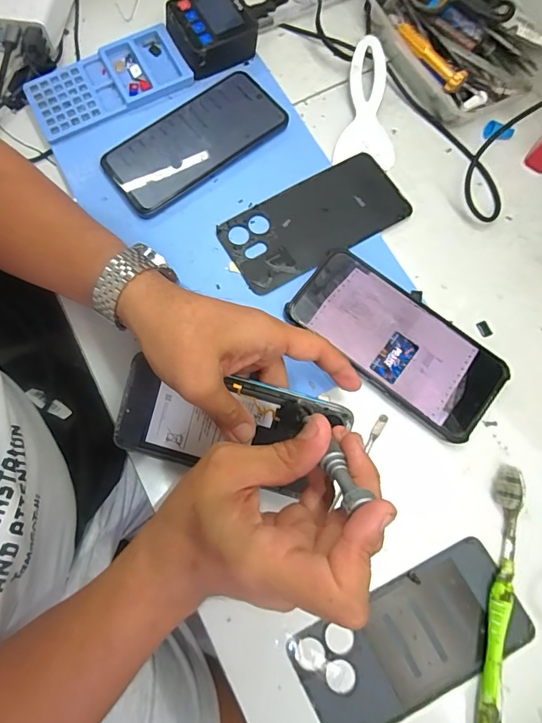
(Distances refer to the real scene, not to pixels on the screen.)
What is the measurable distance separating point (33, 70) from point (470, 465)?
0.516 meters

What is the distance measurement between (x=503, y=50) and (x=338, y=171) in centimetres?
18.8

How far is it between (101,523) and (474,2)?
24.71 inches

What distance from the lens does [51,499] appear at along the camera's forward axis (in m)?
0.353

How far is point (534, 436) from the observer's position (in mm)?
393

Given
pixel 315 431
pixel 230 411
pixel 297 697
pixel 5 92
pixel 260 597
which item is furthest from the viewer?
pixel 5 92

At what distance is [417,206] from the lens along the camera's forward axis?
415 millimetres

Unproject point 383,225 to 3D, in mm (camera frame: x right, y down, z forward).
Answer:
(87, -121, 397)

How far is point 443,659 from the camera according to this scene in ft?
1.141

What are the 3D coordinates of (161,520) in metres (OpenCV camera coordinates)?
(-0.069, 0.091, 0.249)

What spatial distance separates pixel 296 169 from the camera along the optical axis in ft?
1.271

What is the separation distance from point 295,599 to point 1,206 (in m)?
0.308

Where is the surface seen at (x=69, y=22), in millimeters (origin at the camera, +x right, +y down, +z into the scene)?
(-211, -351, 385)

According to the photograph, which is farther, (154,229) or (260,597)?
(154,229)

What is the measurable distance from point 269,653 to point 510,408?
0.851 ft

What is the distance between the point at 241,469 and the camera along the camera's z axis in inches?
9.76

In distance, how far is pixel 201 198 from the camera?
36.8 cm

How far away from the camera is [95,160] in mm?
355

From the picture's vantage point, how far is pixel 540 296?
1.370 ft

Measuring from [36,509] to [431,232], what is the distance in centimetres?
41.0

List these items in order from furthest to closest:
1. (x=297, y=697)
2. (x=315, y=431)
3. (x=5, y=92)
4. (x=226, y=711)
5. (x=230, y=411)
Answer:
(x=226, y=711)
(x=5, y=92)
(x=297, y=697)
(x=230, y=411)
(x=315, y=431)

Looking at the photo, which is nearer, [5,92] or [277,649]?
[277,649]

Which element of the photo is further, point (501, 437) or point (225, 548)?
point (501, 437)
